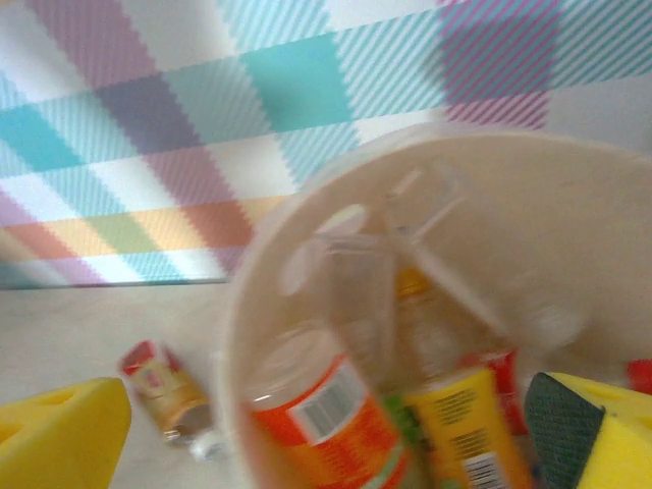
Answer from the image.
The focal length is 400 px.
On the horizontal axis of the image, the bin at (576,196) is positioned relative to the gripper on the right.
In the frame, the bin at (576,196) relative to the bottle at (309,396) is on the right.
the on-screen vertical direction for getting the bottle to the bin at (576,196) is up
